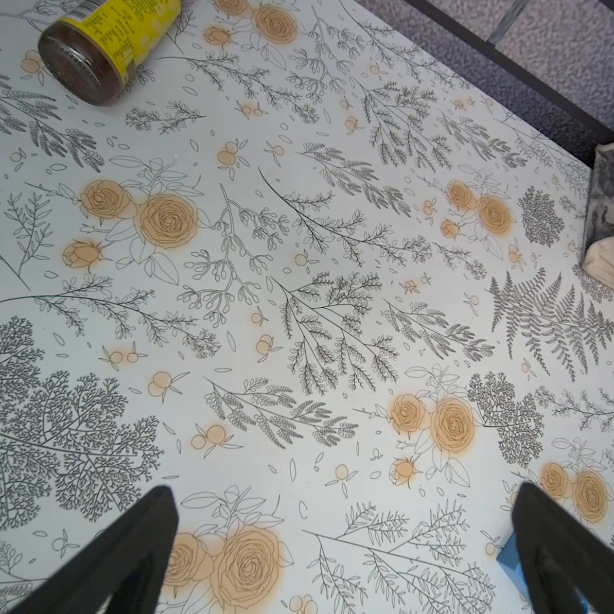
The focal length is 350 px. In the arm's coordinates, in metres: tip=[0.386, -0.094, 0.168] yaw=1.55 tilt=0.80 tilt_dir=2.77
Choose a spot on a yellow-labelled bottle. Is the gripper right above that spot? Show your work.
Yellow-labelled bottle: at (106, 45)
Going straight down, the gripper lands at: (264, 444)
Gap right in the picture ≈ -0.116 m
Gap up in the picture ≈ 0.229 m
Picture right, in the arm's axes = (cos(yaw), sin(yaw)) = (cos(1.55), sin(1.55)) = (0.021, 1.000)
Picture up, in the arm's axes = (-sin(yaw), cos(yaw)) = (-1.000, 0.021)
Move = gap right × picture right + gap up × picture up = -0.116 × (0.021, 1.000) + 0.229 × (-1.000, 0.021) = (-0.231, -0.111) m
Goal = tip + move = (0.386, -0.094) + (-0.231, -0.111) = (0.155, -0.205) m
Length of the move = √((-0.231)² + (-0.111)²) = 0.256 m
Lined up (within 0.02 m)? 0.256 ≥ 0.02, so no
